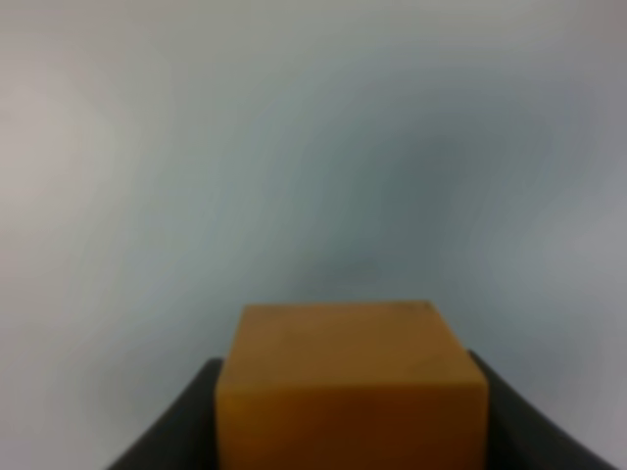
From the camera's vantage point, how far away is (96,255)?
0.562ft

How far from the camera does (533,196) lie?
0.194 m

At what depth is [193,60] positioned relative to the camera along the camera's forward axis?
0.556 feet

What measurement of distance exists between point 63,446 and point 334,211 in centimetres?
10.7

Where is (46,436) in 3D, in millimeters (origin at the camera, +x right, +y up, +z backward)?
(-78, -58, -175)

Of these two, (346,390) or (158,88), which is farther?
(158,88)

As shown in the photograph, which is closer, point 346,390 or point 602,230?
point 346,390

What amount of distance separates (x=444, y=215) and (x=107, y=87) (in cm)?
10.8

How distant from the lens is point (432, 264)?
19.1 centimetres

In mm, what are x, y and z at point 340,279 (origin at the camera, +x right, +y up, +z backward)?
(9, -13, -186)

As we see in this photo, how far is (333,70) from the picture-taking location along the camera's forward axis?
177mm

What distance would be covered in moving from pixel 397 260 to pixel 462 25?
2.95 inches

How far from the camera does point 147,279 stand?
17.5 centimetres

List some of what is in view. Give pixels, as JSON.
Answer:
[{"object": "orange block", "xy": [351, 384]}]

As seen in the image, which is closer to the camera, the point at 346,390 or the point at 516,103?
the point at 346,390

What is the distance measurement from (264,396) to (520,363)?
135 mm

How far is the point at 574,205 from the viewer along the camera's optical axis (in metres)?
0.197

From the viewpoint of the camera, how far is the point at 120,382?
0.177 meters
